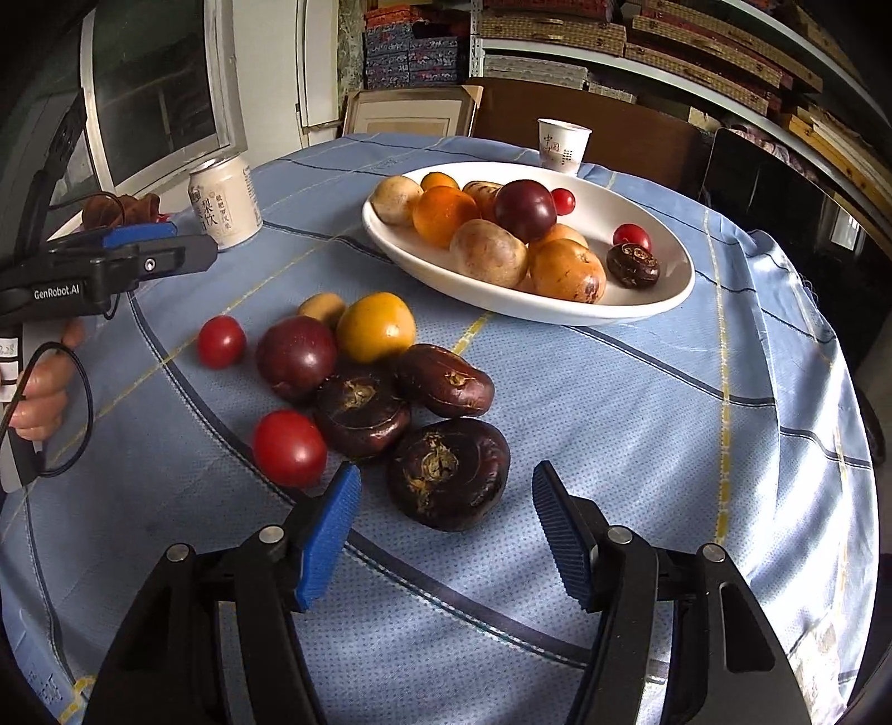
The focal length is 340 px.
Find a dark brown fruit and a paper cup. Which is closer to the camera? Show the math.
Dark brown fruit: pixel (447, 472), depth ~ 11.8 cm
Paper cup: pixel (562, 142), depth ~ 34.4 cm
Compare the depths: 11.8 < 34.4
Closer to the camera: dark brown fruit
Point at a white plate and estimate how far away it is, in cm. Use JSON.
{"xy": [602, 209], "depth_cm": 28.3}
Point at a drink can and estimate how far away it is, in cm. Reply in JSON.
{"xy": [221, 187], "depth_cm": 21.7}
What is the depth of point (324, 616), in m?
0.095
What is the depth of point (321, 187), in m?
0.359
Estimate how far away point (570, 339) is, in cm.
18.8
